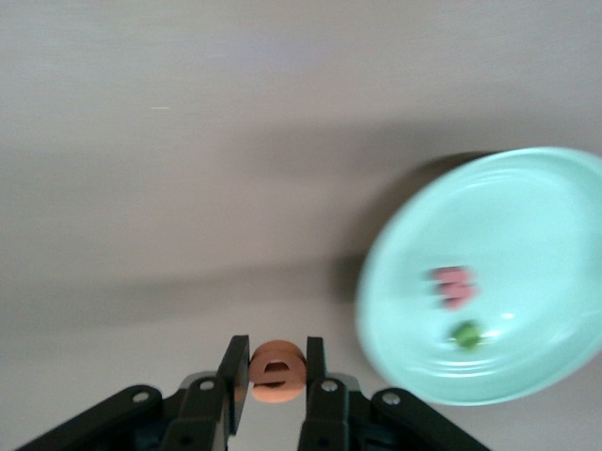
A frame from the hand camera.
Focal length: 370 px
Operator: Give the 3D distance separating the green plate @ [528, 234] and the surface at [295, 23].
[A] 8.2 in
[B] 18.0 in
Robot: A
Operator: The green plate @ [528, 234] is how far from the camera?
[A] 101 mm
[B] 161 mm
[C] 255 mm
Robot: C
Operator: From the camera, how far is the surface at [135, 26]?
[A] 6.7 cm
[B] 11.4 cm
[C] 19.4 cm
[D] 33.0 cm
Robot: C
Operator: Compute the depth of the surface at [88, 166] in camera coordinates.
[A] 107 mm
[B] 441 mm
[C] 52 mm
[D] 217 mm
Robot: D
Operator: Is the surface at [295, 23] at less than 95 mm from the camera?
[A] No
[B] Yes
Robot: A
